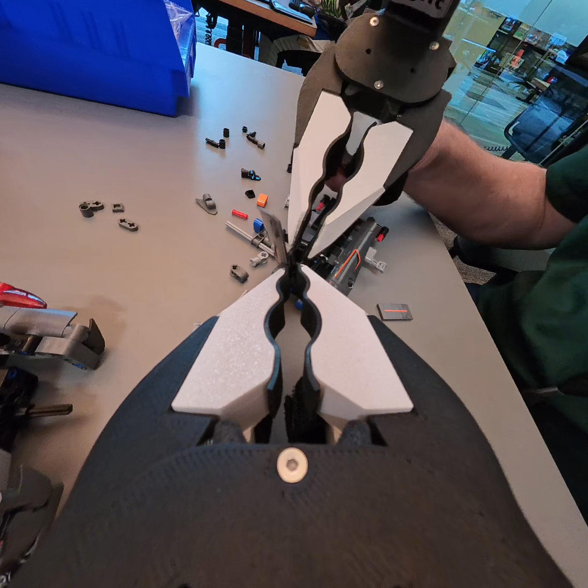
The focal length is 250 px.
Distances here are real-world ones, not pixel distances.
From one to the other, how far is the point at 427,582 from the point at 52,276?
230 mm

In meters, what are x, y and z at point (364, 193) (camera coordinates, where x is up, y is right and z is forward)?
(0.062, 0.044, 0.154)

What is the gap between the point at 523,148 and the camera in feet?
7.73

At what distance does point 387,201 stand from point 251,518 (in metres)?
0.23

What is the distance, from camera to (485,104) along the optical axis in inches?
142.06

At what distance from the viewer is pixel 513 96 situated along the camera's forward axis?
3.59m

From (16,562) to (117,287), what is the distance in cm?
13.4

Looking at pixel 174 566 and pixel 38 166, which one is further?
pixel 38 166

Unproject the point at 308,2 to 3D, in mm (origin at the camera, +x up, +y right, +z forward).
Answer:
(1551, 76, 1315)

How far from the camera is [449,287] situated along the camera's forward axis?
10.49 inches

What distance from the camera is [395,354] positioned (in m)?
0.08

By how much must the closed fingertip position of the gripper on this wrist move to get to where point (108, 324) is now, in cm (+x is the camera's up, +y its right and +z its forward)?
(-3.5, -11.9, 0.7)

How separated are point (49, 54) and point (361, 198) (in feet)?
1.12

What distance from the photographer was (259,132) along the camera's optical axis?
340 millimetres

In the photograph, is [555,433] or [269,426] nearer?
[269,426]

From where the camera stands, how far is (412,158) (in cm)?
15.3

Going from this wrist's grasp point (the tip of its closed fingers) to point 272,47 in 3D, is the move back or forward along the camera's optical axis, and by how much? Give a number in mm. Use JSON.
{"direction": "forward", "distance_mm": 1252}

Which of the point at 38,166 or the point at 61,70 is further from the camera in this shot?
the point at 61,70

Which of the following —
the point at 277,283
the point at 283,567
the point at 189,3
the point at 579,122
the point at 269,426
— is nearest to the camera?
the point at 283,567

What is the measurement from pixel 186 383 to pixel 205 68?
0.54 meters

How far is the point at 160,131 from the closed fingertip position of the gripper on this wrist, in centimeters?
26.5

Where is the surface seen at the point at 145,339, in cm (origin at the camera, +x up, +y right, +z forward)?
(-3.0, -9.6, 15.9)

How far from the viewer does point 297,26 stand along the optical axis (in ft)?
3.77

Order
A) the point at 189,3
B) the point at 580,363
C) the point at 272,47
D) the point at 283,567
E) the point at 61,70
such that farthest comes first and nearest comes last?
the point at 272,47 → the point at 189,3 → the point at 61,70 → the point at 580,363 → the point at 283,567

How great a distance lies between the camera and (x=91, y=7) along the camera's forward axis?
21.7 cm

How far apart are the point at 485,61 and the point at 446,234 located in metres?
4.96

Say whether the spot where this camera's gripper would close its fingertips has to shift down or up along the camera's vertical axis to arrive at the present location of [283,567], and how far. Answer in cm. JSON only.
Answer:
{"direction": "down", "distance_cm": 5.7}
